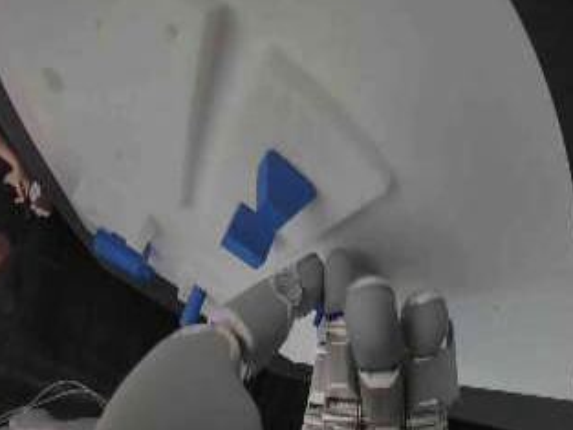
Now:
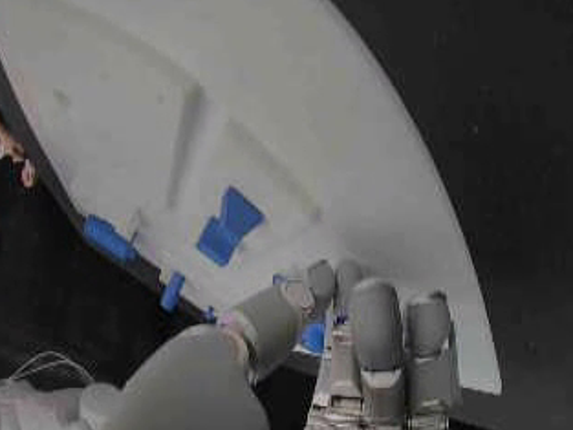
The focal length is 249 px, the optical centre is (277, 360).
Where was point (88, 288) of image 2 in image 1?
[106, 314]
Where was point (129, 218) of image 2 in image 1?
[140, 227]
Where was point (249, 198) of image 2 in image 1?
[297, 165]
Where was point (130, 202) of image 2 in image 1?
[141, 206]
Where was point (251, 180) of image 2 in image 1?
[301, 138]
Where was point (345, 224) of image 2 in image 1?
[420, 195]
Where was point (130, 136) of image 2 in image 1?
[137, 111]
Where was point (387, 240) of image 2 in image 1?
[473, 215]
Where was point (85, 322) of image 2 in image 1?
[103, 349]
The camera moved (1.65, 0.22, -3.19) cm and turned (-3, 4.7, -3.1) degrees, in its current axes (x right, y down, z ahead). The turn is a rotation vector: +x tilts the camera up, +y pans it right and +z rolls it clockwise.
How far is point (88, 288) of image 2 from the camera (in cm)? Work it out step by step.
Same point in image 1: (106, 314)
Lens distortion: too large to triangulate
Estimated depth ~ 90.3 cm
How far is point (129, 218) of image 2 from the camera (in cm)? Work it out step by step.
Same point in image 1: (140, 227)
Lens distortion: too large to triangulate
Estimated depth ~ 19.7 cm
